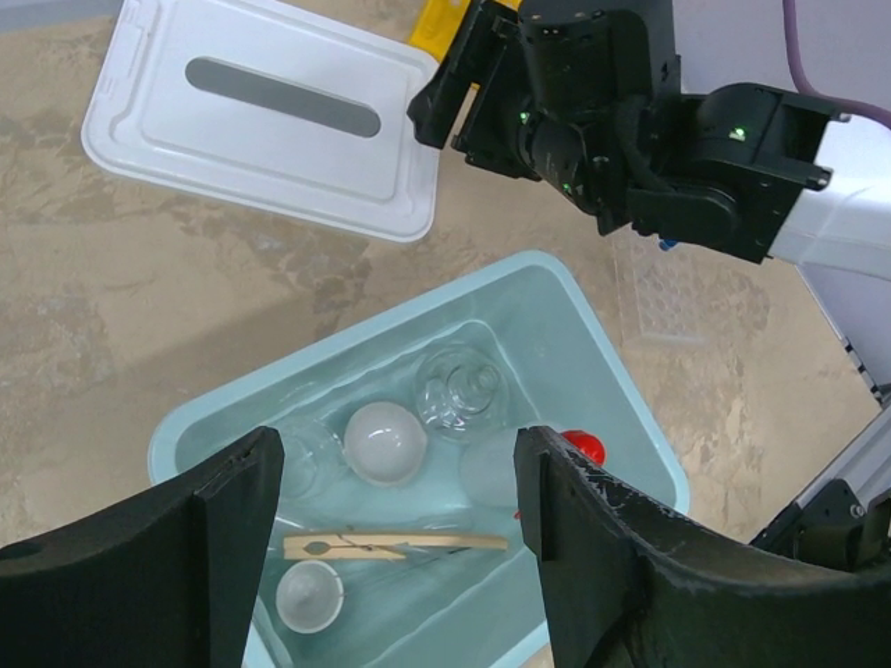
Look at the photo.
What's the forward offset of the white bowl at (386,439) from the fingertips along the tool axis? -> roughly 175 mm
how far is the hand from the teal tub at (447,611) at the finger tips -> roughly 344 mm
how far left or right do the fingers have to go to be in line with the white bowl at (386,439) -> 32 mm to the left
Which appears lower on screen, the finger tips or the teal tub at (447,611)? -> the teal tub at (447,611)
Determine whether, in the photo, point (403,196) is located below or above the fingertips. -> above
